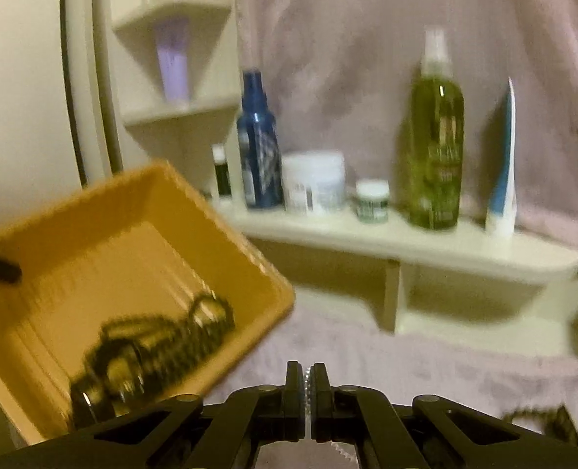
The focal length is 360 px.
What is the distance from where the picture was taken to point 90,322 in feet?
0.95

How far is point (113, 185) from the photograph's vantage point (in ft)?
1.08

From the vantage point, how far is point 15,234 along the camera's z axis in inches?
9.64

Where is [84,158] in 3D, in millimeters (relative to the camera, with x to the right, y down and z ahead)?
(-355, -143, 561)

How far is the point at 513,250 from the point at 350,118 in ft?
0.65

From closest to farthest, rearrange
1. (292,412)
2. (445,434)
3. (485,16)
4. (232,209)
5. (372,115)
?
1. (445,434)
2. (292,412)
3. (485,16)
4. (372,115)
5. (232,209)

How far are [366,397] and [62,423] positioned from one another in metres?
0.26

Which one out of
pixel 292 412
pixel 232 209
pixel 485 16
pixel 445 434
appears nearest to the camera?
pixel 445 434

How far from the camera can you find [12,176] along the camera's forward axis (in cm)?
45.7

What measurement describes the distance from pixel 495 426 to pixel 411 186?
269 mm

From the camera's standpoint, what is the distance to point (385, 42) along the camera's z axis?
30.5 centimetres

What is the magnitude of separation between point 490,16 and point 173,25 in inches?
13.21

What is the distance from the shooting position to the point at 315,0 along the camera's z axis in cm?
31.9

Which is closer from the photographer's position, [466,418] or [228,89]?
[466,418]

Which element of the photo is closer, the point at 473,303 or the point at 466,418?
the point at 466,418

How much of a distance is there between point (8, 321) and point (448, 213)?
0.40 metres

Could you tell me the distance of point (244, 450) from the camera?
64 mm

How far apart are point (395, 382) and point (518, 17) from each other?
1.092ft

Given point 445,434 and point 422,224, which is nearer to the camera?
point 445,434

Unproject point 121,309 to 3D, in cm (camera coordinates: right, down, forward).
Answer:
(-15.8, 6.7, 31.6)

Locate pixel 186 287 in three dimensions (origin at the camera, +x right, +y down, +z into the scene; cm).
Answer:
(-10.8, 5.4, 37.0)

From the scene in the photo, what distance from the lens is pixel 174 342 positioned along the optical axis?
29.0 cm

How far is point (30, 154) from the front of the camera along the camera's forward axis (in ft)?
1.57
